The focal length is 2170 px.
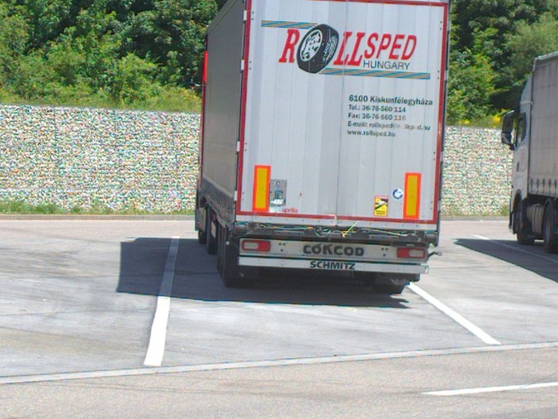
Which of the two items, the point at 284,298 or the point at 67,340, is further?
the point at 284,298

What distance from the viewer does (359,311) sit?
26.2m

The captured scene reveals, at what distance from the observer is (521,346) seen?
2250cm

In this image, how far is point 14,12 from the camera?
53793mm

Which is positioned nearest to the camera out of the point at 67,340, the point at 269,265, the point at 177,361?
the point at 177,361

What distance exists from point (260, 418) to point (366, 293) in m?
14.7

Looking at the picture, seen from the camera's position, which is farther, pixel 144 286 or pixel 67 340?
pixel 144 286

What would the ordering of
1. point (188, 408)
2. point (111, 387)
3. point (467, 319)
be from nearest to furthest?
point (188, 408), point (111, 387), point (467, 319)

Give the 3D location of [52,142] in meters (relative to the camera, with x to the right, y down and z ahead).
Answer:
(-5.50, -1.61, 52.62)

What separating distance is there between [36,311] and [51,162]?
2885cm

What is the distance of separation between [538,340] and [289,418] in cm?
918

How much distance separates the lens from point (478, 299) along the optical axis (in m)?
28.6

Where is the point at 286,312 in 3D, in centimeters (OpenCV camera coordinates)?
(8, 118, 2536)

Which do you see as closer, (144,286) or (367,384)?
(367,384)

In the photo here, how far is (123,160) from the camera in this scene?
5413 cm

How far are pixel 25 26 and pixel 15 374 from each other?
36.5 metres

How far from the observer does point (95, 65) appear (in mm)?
56898

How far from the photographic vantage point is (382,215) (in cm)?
2672

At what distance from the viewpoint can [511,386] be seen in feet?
56.8

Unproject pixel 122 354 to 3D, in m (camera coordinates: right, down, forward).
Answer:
(-1.44, 1.32, 19.83)

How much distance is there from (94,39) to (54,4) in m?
1.50

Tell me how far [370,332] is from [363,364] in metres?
3.79

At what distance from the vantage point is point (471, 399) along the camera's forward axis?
1610 cm
